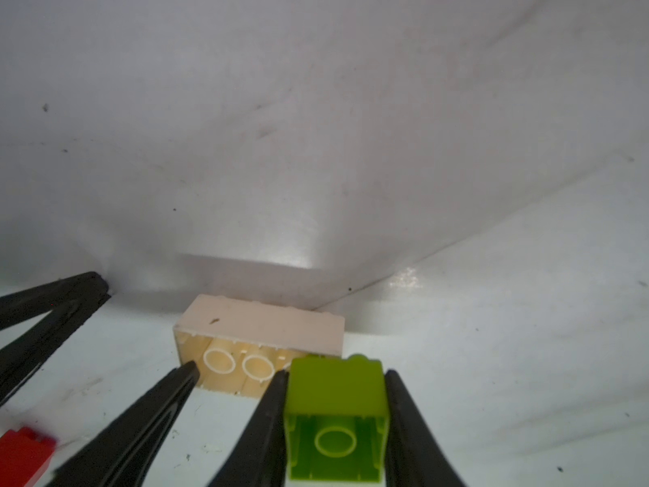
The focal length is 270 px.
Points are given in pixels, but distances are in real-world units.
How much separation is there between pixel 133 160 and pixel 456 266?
0.413 ft

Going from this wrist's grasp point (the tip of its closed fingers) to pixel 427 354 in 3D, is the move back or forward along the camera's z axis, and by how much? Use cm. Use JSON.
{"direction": "forward", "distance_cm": 2.7}

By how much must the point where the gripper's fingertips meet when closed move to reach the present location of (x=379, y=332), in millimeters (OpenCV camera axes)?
(21, -10, 26)

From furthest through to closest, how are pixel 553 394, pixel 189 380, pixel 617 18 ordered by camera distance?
1. pixel 553 394
2. pixel 189 380
3. pixel 617 18

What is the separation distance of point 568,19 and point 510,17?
15mm

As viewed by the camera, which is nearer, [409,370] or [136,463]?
[136,463]

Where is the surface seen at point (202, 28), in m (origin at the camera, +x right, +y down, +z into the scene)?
(-0.036, -0.060, 0.080)

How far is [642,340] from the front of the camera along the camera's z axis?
10.4 cm

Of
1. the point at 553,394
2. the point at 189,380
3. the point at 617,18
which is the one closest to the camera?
the point at 617,18

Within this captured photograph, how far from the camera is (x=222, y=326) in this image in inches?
4.06

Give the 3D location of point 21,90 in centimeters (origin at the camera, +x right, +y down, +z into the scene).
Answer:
(-10.4, -4.9, 9.6)

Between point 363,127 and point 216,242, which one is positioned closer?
point 363,127

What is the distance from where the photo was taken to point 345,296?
0.382 ft

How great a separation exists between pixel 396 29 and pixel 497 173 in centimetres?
5.1

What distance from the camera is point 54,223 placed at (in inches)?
4.70

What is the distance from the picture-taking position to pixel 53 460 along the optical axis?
0.216 metres

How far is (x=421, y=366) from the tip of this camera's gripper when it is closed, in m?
0.051

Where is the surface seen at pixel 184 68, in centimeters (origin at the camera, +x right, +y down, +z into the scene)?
(-4.4, -5.1, 8.6)

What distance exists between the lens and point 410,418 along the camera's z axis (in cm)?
7.2

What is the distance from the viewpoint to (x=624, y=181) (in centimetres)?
8.1

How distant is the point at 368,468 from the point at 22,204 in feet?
0.530

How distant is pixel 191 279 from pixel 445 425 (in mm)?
143

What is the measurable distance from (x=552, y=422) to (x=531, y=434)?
0.041 feet

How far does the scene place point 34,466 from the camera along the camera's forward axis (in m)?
0.192

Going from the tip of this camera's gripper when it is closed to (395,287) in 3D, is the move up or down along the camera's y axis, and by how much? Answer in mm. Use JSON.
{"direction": "up", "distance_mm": 31}

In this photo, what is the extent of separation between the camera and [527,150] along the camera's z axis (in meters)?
0.082

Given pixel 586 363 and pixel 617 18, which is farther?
pixel 586 363
